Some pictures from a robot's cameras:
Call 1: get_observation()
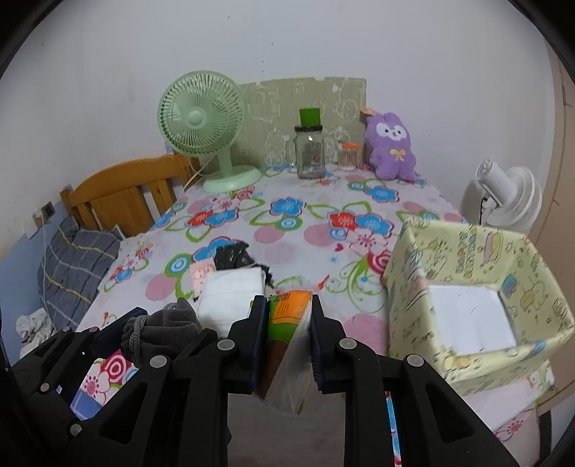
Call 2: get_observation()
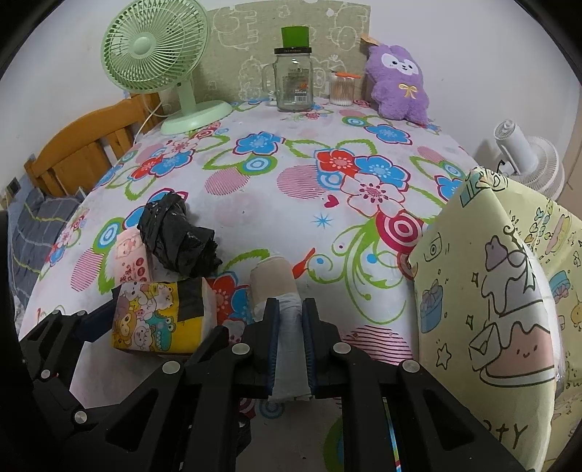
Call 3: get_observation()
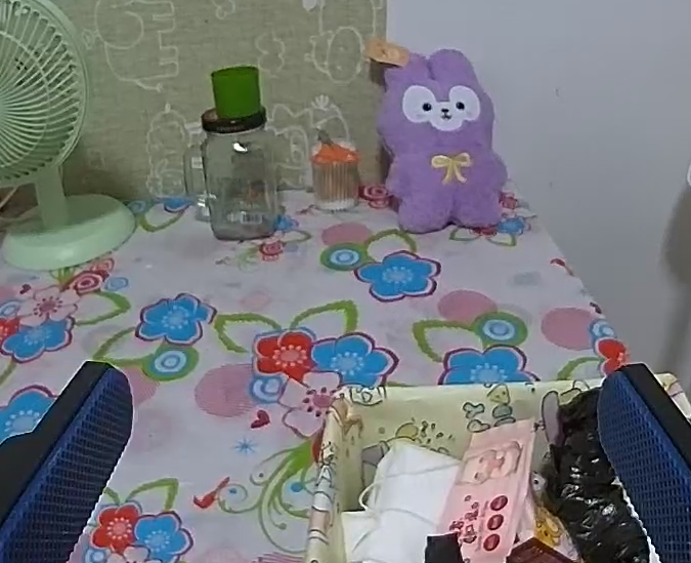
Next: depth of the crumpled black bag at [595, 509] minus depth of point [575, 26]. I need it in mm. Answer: -454mm.
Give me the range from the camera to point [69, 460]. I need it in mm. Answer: 90mm.
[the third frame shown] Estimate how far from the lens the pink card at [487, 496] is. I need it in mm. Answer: 284mm.
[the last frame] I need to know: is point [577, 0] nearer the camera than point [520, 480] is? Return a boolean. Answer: False
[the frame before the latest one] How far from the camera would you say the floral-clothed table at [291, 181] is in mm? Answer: 233mm.
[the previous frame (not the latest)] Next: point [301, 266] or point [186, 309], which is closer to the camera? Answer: Point [186, 309].
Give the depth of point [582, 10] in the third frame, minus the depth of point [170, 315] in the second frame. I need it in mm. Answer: 599mm.
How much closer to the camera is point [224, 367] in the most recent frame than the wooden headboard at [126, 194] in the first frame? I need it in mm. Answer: 222mm.
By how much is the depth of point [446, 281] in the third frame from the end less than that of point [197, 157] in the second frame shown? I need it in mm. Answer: 74mm.
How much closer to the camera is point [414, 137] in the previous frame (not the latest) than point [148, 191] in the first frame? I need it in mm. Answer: 433mm.
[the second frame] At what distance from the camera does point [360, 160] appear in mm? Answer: 259mm.
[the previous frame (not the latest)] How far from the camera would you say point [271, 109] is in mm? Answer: 413mm.
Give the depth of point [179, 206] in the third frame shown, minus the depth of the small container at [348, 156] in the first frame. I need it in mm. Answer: 227mm.
